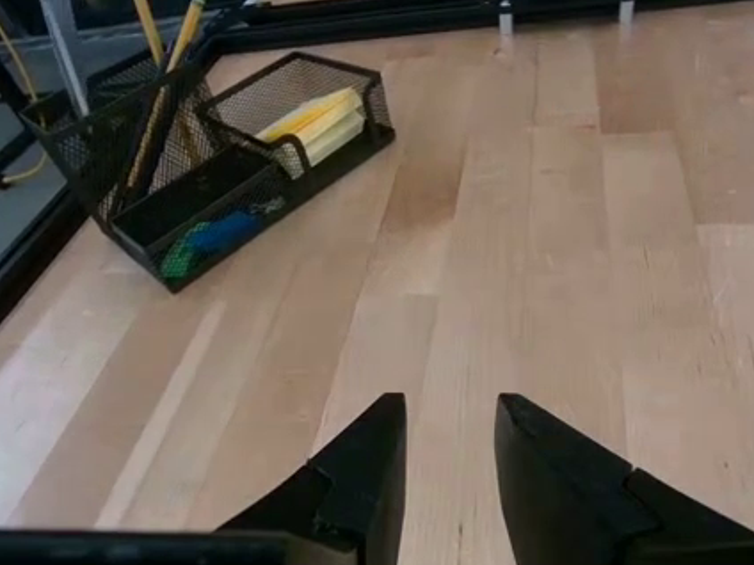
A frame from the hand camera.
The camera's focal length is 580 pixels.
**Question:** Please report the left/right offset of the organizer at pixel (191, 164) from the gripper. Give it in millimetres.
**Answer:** Left by 160 mm

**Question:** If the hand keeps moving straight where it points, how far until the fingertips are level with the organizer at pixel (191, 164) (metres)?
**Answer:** 0.326 m

